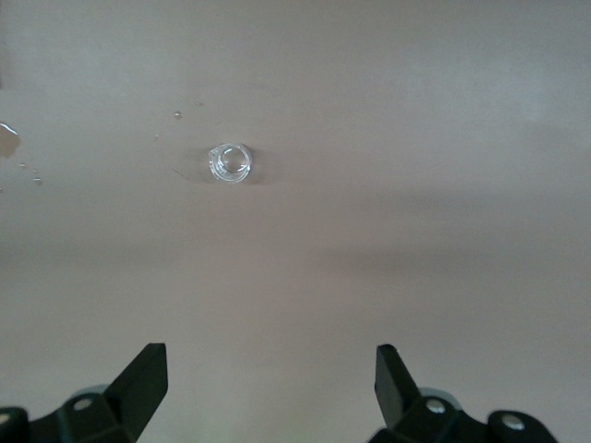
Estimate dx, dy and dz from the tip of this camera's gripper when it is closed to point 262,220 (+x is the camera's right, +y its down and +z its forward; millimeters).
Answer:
(-41, -64, 358)

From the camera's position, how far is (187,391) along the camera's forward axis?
0.597m

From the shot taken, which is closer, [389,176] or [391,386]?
[391,386]

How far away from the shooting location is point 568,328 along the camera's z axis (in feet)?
1.978

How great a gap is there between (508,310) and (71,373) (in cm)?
72.3

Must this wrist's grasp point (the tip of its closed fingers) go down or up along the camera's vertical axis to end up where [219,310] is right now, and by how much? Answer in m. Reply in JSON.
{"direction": "down", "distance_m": 0.077}

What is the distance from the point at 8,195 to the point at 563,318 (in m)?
0.880

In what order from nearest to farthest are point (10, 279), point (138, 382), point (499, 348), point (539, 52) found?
point (138, 382)
point (539, 52)
point (10, 279)
point (499, 348)

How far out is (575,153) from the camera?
1.703 feet

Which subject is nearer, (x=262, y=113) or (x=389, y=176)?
(x=262, y=113)

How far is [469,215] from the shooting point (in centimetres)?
53.7

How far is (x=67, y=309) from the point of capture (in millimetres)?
543

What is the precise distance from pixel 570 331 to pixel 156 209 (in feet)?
2.313

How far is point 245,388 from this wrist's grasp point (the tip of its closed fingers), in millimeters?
495

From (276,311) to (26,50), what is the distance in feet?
1.588

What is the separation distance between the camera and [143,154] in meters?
0.486

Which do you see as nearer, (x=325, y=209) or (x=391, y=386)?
(x=391, y=386)

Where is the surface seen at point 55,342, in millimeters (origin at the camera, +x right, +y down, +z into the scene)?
(-382, 189, 558)

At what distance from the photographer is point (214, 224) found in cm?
51.9

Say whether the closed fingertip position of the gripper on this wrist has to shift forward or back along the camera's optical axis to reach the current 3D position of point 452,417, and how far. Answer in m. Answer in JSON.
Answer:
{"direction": "back", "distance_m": 0.064}

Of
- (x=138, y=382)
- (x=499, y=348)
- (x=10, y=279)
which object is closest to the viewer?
(x=138, y=382)

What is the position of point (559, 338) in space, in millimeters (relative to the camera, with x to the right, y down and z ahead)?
(448, 198, 608)

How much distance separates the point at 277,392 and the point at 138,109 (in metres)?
0.493

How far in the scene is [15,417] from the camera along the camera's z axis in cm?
11.4

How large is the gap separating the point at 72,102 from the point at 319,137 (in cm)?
32.9

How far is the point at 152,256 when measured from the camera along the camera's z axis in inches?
20.74

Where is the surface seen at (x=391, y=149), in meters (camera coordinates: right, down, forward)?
(0.131, -0.103, 0.503)
